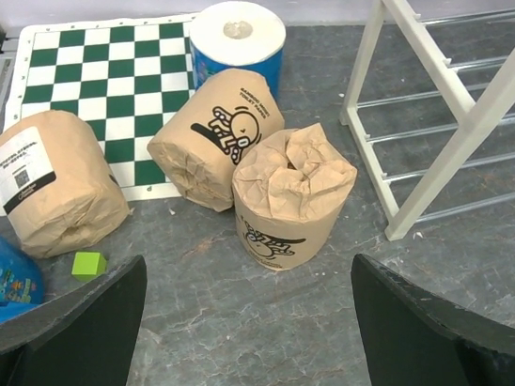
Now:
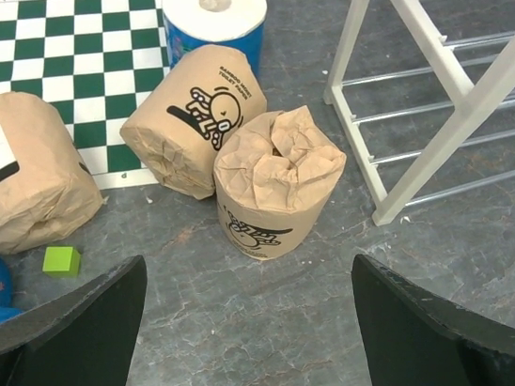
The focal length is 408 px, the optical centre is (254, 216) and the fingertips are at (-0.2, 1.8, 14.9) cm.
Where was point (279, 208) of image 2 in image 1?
[292, 217]
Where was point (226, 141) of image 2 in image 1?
[244, 156]
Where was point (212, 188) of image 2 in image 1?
[231, 200]
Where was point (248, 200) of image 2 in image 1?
[263, 209]
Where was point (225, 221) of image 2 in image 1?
[242, 231]
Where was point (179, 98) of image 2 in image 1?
[203, 116]
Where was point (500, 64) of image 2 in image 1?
[498, 81]
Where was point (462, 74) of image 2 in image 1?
[465, 93]
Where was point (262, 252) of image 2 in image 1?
[277, 262]
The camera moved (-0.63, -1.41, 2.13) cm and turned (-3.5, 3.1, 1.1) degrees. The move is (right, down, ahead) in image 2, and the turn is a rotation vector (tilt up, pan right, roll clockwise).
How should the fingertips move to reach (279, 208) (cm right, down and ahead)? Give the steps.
Same point in image 1: (292, 217)
Lens distortion: small
With the camera's turn undone = (292, 217) rotated by (3.5, -3.1, -1.1) degrees = (270, 192)
Disparity in y = 192 - 208 = -16 px
Pixels from centre = 192 - 216 = -24 px
Depth = (focal length * move down - pixels from centre * move ahead) / disparity = (408 * (-1.41) - (-24) * 2.13) / (-16) = (-575.28 - (-51.12)) / (-16) = -524.16 / (-16) = 32.8 cm
Right of the camera = (x - centre x) * depth / focal length = (279 - 254) * 32.8 / 408 = 2.0 cm
Down from the camera = (y - centre y) * depth / focal length = (208 - 216) * 32.8 / 408 = -0.6 cm
From the fingertips = (right, down, depth) - fingertips = (2.0, -0.6, 32.8) - (-0.2, 1.8, 14.9) = (2.2, -2.4, 17.9) cm
Would closing now pinch that exact spot? no
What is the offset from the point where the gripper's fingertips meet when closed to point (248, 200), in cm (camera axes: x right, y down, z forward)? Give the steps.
Same point in image 1: (263, 209)
Lens distortion: small
With the camera's turn undone = (263, 209) rotated by (3.5, -3.1, -1.1) degrees = (241, 184)
Disparity in y = 184 - 200 = -16 px
Pixels from centre = 184 - 216 = -32 px
Depth = (focal length * move down - pixels from centre * move ahead) / disparity = (408 * (-1.41) - (-32) * 2.13) / (-16) = (-575.28 - (-68.16)) / (-16) = -507.12 / (-16) = 31.7 cm
Right of the camera = (x - centre x) * depth / focal length = (248 - 254) * 31.7 / 408 = -0.5 cm
Down from the camera = (y - centre y) * depth / focal length = (200 - 216) * 31.7 / 408 = -1.2 cm
From the fingertips = (right, down, depth) - fingertips = (-0.5, -1.2, 31.7) - (-0.2, 1.8, 14.9) = (-0.3, -3.0, 16.8) cm
Would closing now pinch that exact spot? no
